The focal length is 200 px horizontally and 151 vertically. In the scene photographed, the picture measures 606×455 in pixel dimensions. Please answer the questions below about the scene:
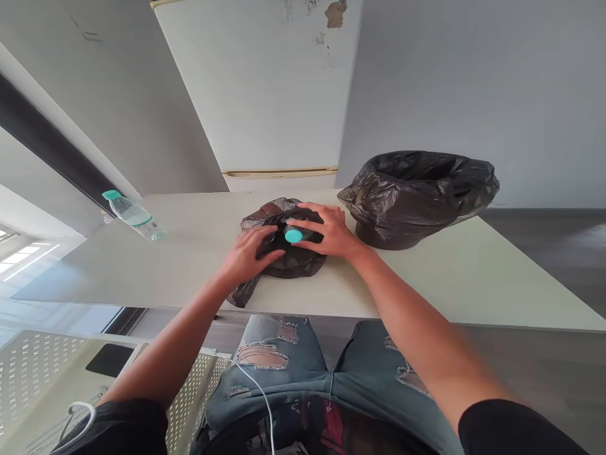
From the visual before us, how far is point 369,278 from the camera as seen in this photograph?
0.372 metres

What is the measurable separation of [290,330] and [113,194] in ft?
2.081

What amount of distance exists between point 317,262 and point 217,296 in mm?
216

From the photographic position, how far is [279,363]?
0.421m

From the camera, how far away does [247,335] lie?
0.506 metres

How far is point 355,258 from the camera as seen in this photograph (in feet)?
1.239

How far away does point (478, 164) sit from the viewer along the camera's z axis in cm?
37.7

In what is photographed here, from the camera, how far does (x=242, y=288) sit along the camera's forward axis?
398 mm

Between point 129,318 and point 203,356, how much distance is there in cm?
72.5

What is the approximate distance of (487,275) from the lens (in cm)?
46.8

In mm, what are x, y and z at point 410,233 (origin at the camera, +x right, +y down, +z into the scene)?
(186, 14, 369)

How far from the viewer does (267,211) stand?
575 mm

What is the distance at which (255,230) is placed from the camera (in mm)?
362

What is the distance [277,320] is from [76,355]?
595mm

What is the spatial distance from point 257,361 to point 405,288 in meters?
0.383

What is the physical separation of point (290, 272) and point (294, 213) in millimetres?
178

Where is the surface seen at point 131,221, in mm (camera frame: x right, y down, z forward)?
(-489, -24, 503)

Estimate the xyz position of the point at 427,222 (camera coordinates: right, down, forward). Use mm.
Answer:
(204, -12, 354)
